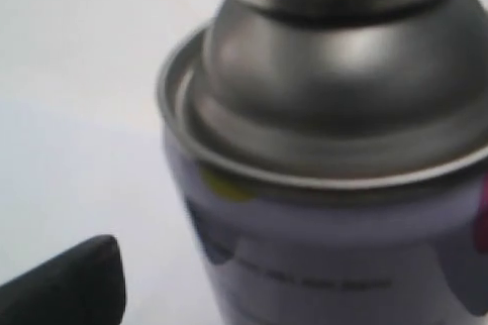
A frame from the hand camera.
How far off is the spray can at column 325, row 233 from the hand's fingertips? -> 65 mm
